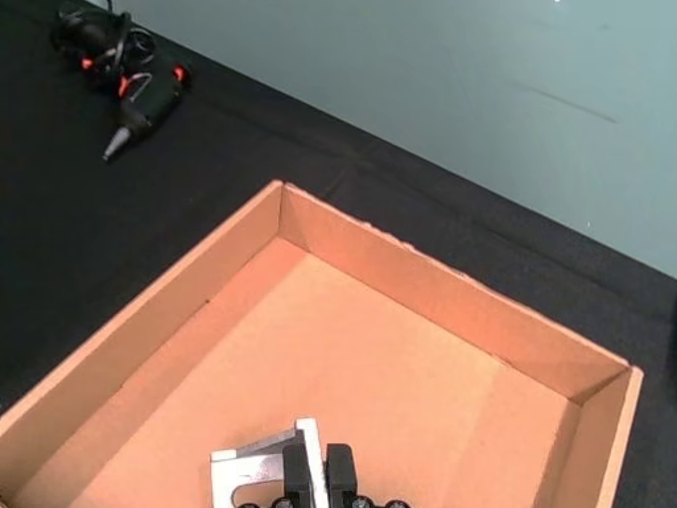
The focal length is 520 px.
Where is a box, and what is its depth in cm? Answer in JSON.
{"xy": [484, 416], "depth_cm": 24.9}
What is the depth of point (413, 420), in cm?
24.5
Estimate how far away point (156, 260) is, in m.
0.298
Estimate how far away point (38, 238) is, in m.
0.301
